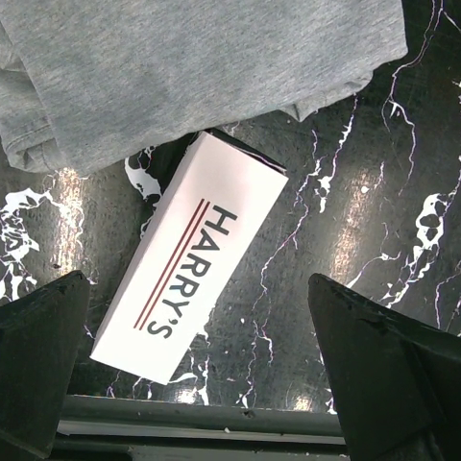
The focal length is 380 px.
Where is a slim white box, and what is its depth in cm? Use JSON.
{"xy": [225, 187], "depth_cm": 22.2}
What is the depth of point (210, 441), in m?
0.326
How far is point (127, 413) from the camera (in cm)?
32.1
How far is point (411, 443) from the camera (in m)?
0.078
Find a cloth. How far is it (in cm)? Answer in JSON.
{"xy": [90, 82], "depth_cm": 20.7}
